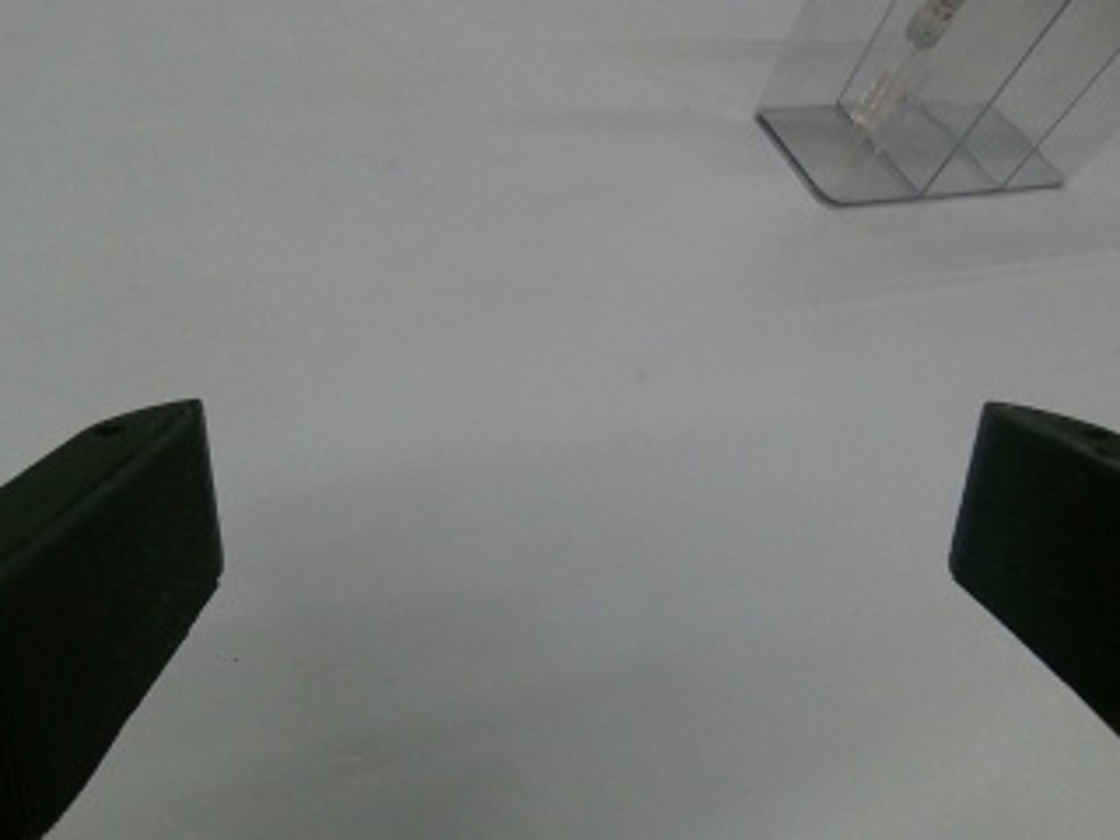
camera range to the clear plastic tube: 26.2 cm
